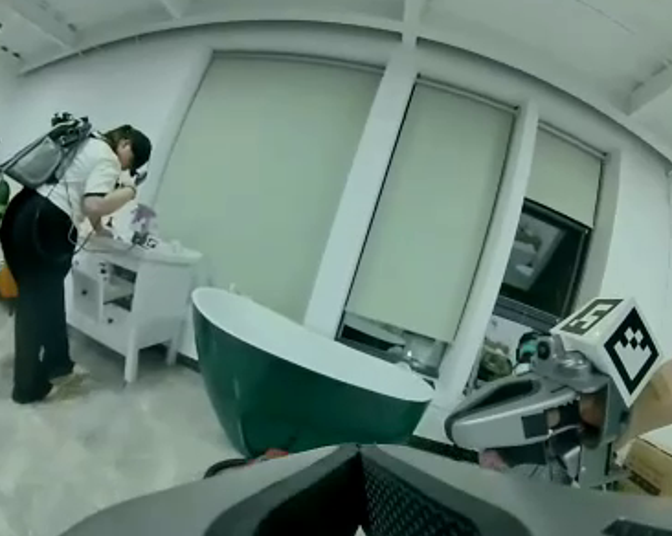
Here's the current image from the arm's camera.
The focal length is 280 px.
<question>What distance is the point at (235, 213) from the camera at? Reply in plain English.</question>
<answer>The camera sees the point at (235, 213) at a depth of 1.96 meters.</answer>
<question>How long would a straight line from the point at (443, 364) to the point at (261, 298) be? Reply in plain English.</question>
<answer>Between the point at (443, 364) and the point at (261, 298), the distance is 1.34 meters.</answer>
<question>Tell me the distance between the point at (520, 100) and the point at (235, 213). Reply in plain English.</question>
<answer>The distance of the point at (520, 100) from the point at (235, 213) is about 2.21 meters.</answer>
